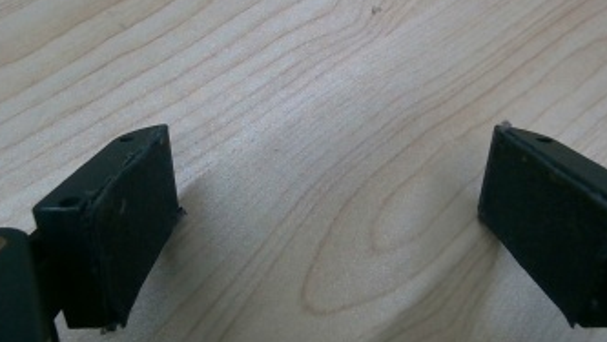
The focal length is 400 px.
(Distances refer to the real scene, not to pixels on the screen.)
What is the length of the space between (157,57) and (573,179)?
11.2 centimetres

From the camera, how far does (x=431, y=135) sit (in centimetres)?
11.2

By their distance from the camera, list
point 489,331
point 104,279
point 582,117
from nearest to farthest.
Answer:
point 104,279 < point 489,331 < point 582,117

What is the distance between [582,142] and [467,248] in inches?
1.92

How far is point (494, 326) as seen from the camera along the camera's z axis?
0.305ft

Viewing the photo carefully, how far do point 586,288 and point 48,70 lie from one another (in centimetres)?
14.5

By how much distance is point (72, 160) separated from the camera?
0.107 metres

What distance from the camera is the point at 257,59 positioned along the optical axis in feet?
0.398

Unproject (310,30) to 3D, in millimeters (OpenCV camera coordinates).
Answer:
(2, -46, 126)

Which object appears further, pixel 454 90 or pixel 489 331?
pixel 454 90

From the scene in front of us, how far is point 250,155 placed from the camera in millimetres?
109

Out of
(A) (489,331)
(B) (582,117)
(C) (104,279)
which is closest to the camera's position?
(C) (104,279)

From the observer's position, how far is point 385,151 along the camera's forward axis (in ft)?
0.360

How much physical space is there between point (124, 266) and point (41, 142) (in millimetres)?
63

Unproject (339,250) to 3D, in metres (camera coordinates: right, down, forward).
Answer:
(0.009, 0.020, 0.099)

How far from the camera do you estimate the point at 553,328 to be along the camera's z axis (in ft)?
0.306

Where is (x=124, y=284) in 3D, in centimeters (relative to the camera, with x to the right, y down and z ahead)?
(-3.1, 2.0, 6.9)

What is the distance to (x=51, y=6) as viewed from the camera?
0.129 m

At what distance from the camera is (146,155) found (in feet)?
0.252

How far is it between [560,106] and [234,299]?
10.8 centimetres

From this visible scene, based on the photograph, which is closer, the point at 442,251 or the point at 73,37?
the point at 442,251

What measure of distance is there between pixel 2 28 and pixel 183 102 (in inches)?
2.68

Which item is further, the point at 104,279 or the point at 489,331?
the point at 489,331
